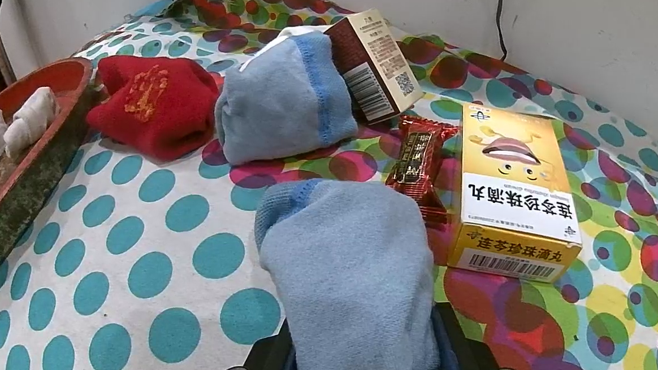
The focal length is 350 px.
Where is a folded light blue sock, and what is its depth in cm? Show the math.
Position in the image: (350, 281)
Endpoints: (283, 314), (433, 276)
Apparent size = √((433 − 283)² + (314 − 276)²) = 155 px
Actual size ≈ 4.6 cm
Depth = focal length × actual size / apparent size = 350 × 4.6 / 155 = 10.4 cm
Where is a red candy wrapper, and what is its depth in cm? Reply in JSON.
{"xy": [419, 167], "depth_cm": 15.1}
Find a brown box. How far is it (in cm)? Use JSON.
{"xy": [379, 65], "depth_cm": 16.7}
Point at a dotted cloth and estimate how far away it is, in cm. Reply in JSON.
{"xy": [118, 291], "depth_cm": 12.6}
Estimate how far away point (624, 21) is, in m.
0.17
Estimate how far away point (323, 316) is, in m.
0.09
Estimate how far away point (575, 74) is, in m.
0.23
